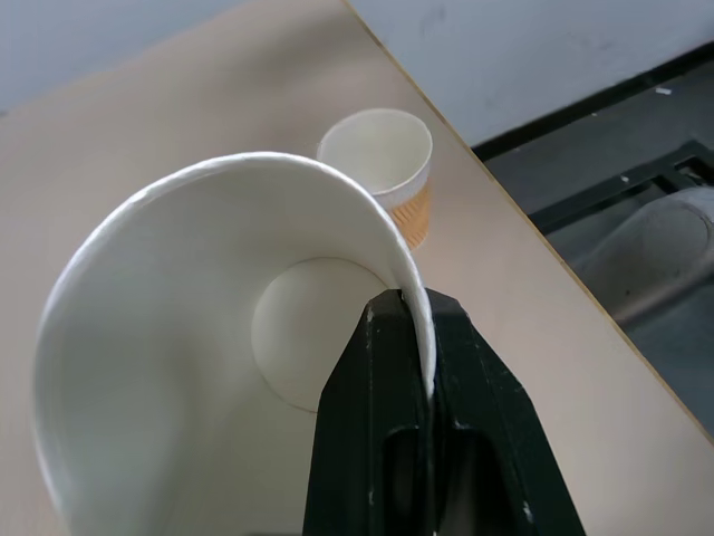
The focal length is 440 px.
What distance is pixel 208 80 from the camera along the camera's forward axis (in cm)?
45.6

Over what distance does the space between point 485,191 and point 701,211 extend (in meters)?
0.216

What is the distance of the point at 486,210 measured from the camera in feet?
1.063

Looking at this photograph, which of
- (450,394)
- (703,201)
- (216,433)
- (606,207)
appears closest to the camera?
(450,394)

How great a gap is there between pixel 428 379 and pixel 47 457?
63 millimetres

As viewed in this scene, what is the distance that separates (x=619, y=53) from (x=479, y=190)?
3.034 feet

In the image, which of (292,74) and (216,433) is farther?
(292,74)

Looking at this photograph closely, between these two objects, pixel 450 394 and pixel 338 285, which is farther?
pixel 338 285

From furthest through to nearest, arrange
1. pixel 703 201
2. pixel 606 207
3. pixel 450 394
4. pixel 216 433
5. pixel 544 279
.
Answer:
pixel 606 207
pixel 703 201
pixel 544 279
pixel 216 433
pixel 450 394

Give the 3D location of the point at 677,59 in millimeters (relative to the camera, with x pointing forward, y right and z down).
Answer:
(1060, 784, -513)

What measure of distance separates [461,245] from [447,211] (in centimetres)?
3.0

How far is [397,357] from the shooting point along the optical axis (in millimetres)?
66

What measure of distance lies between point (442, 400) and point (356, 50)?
0.439m

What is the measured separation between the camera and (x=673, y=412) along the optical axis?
243mm

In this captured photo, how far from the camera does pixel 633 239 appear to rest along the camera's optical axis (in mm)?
427

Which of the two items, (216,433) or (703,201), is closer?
(216,433)

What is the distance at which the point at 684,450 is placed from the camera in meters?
0.234

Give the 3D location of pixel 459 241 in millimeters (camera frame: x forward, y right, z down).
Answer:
(317, 73, -20)

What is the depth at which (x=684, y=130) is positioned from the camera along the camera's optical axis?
3.358ft

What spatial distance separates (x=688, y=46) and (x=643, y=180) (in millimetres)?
397

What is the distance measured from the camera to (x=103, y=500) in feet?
0.247

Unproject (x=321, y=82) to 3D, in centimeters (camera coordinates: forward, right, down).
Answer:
(41.9, -3.4, -17.9)

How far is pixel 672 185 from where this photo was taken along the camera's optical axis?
0.932 meters
